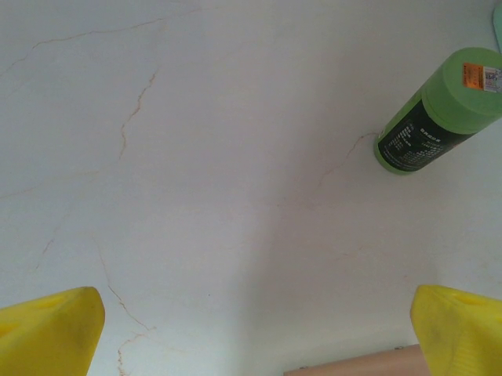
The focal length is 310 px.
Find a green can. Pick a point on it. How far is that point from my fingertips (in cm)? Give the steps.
Where the fingertips would meet: pixel (256, 302), depth ≈ 9.4 cm
Green can: pixel (457, 102), depth ≈ 18.0 cm
Forward = object depth - fingertip depth = 18.0 - 9.4 = 8.6 cm
Right of the fingertips ≈ 12.0 cm
Down from the fingertips ≈ -8.5 cm
Distance = √(forward² + right² + down²) = √(8.6² + 12.0² + (-8.5)²) = 17.0 cm
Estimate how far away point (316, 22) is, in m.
0.326
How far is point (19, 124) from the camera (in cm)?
27.9
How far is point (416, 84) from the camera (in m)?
0.308
